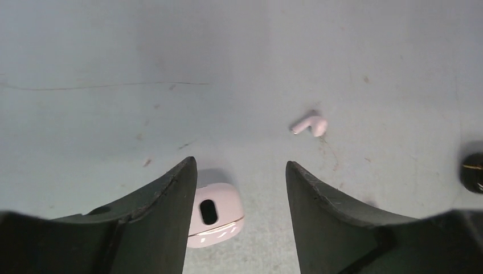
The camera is 20 cm above the work surface.
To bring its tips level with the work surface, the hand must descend 6 cm.
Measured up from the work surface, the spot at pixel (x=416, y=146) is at 0 cm.
